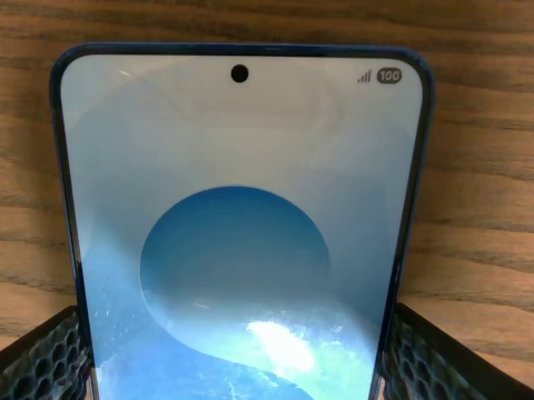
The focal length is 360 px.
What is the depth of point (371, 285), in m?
0.08
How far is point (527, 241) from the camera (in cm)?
8.8
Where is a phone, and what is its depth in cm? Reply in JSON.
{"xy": [240, 146], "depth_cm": 7.3}
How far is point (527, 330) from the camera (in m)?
0.10
